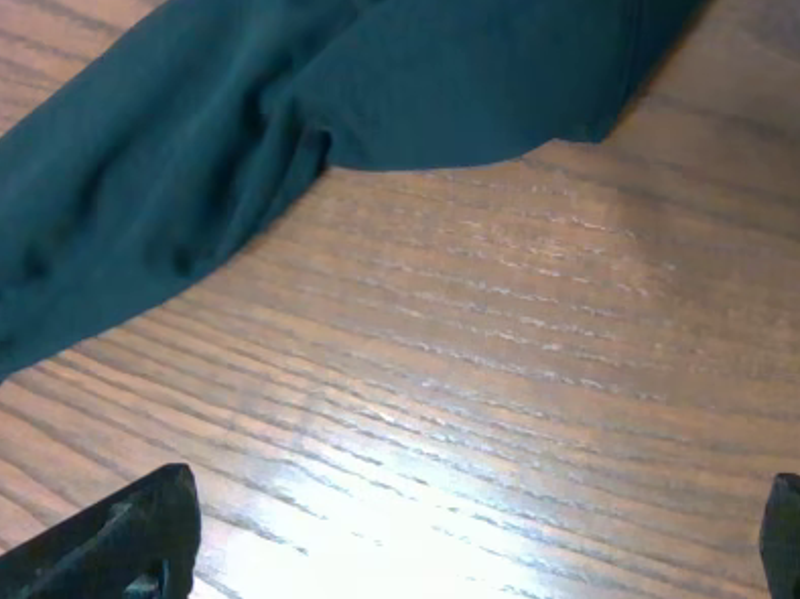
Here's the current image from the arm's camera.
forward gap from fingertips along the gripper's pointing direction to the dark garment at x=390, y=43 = 16 cm
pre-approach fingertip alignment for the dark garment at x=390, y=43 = 3 cm left; 5 cm up
